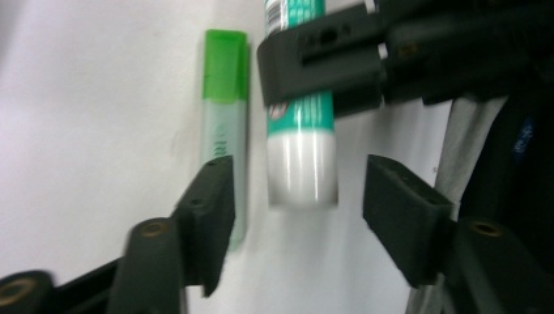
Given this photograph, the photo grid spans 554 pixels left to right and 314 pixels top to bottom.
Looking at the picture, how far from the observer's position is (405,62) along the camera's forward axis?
10.5cm

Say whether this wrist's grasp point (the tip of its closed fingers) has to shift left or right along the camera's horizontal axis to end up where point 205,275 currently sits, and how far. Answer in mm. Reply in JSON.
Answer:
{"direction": "left", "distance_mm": 28}

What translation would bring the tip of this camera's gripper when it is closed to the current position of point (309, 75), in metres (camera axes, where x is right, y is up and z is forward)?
(0.001, 0.034, -0.016)

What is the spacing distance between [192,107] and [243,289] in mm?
107

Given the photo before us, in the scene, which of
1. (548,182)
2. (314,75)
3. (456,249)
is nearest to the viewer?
(456,249)

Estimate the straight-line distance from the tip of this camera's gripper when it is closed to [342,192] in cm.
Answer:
6.5

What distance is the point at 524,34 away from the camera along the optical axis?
9.8 centimetres

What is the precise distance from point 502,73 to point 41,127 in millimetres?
221

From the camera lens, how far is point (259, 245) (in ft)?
0.530

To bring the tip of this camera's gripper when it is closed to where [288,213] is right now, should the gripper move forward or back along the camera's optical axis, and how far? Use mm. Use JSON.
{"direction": "forward", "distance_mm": 52}

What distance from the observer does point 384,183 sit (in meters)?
0.088

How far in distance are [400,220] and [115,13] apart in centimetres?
18.4

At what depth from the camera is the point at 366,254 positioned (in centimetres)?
16.7

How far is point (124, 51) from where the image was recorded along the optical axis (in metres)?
0.162

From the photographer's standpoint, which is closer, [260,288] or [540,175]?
[260,288]

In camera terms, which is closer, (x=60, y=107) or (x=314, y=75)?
(x=314, y=75)

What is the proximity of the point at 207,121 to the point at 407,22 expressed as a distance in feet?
0.334

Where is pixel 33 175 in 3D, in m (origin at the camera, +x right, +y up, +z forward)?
(-0.132, -0.011, 0.153)

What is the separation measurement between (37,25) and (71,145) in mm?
71

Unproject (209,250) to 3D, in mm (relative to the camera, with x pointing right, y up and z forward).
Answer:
(-16, -23, 70)

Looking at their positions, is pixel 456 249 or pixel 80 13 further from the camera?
pixel 80 13

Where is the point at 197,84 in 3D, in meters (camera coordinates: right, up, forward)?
(-0.045, 0.042, 0.165)

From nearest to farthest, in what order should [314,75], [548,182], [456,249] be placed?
1. [456,249]
2. [314,75]
3. [548,182]

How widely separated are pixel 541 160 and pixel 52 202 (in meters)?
0.374

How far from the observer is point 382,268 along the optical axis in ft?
0.548

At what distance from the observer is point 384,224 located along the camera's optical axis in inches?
3.50

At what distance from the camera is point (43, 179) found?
15.3cm
